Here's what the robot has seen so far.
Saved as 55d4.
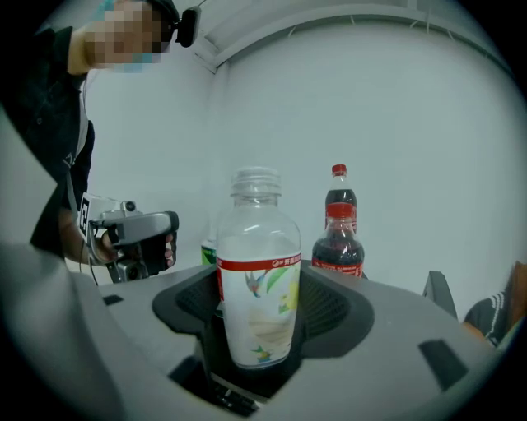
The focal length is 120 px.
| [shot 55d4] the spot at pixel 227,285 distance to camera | 7.0cm. |
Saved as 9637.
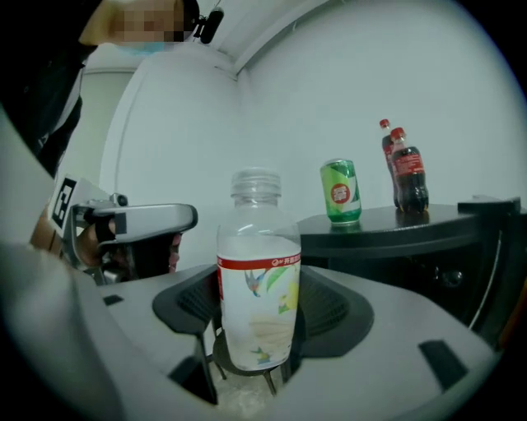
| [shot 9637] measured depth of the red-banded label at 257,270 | 6.7cm. |
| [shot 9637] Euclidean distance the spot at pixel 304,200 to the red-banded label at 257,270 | 73.6cm. |
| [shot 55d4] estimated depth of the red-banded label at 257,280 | 6.5cm. |
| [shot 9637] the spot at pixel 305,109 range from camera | 66.6cm. |
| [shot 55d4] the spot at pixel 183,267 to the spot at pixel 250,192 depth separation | 63.7cm. |
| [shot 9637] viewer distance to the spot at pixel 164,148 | 59.6cm. |
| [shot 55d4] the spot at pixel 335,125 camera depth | 47.3cm. |
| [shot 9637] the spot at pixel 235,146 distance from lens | 95.5cm. |
